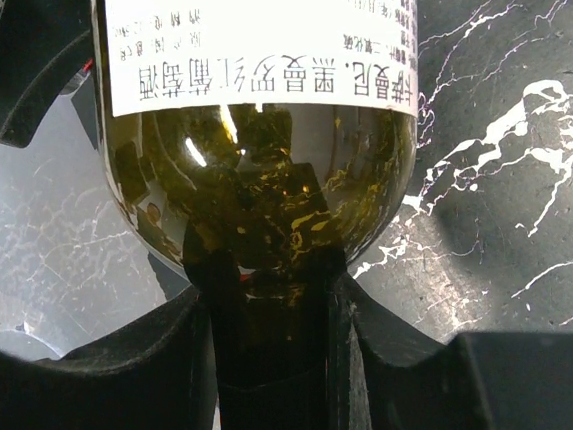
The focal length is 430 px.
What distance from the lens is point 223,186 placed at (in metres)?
0.076

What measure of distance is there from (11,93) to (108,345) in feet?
0.323

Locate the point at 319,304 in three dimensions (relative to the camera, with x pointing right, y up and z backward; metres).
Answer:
(0.008, -0.021, -0.100)

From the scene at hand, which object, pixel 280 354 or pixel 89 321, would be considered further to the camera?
pixel 89 321

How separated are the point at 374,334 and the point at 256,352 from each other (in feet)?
0.088

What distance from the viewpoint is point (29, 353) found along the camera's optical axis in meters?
0.522

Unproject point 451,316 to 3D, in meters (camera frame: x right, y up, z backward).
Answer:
(0.108, -0.067, -0.280)

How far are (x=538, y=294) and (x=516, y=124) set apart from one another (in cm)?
10.3

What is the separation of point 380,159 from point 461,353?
1.91 inches

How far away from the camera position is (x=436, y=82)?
0.908 ft

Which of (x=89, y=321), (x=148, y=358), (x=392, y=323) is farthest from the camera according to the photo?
(x=89, y=321)

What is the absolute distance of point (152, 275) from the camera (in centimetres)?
41.1

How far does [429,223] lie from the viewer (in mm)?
284

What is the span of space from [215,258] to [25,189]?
51.3 centimetres

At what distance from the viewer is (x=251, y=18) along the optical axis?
70mm

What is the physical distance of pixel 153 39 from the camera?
0.073 meters

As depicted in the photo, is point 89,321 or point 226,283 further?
point 89,321

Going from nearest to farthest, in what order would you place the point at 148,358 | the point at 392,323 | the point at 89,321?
1. the point at 148,358
2. the point at 392,323
3. the point at 89,321

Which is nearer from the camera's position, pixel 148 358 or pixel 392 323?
pixel 148 358

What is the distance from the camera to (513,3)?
25.3 cm

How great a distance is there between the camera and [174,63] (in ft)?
0.239

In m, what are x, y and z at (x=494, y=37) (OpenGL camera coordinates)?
(0.126, 0.108, -0.259)

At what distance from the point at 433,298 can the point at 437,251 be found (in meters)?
0.032
